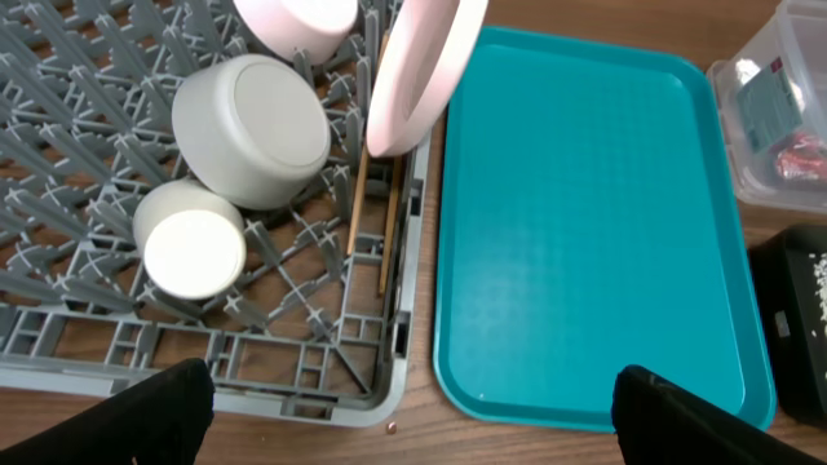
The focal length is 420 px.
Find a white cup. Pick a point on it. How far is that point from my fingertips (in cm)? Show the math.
Where the fingertips would meet: pixel (410, 382), depth ≈ 9.5 cm
White cup: pixel (251, 129), depth ≈ 27.9 cm
Forward = object depth − fingertip depth = 27.9 − 9.5 = 18.4 cm
Right of the fingertips ≈ -10.8 cm
Down from the fingertips ≈ -10.3 cm
Straight-line distance = √(forward² + right² + down²) = √(18.4² + (-10.8)² + (-10.3)²) = 23.7 cm
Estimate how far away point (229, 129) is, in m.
0.271
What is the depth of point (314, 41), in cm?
36.4
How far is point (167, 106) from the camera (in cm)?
34.6
